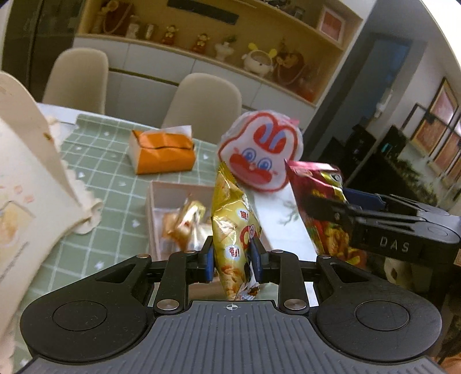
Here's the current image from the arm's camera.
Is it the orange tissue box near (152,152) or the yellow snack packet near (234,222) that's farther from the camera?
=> the orange tissue box
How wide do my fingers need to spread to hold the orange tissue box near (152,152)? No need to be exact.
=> 4 inches
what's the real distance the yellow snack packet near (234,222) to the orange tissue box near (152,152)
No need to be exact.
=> 14 inches
